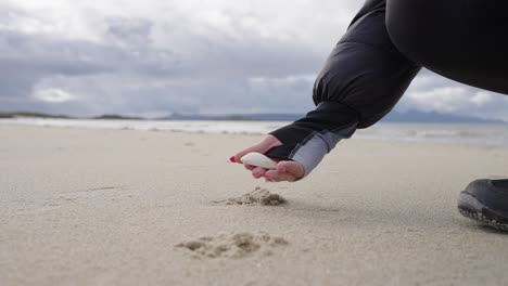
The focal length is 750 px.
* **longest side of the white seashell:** 0.06 m.
